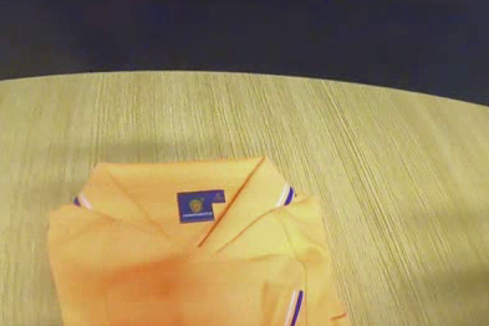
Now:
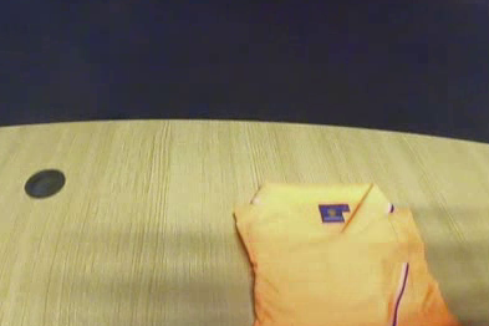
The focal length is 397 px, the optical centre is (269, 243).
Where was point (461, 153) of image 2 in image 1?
[398, 108]
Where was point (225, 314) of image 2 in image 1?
out of view
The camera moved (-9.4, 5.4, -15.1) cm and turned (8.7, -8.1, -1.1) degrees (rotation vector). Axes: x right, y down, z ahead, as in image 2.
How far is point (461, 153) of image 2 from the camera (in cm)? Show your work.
Match in image 1: (398, 108)
Lens distortion: too large to triangulate
Depth by eye ~ 62.8 cm
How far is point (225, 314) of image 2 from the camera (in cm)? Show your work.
Match in image 1: out of view, so can't triangulate
Depth by eye ~ 37.8 cm
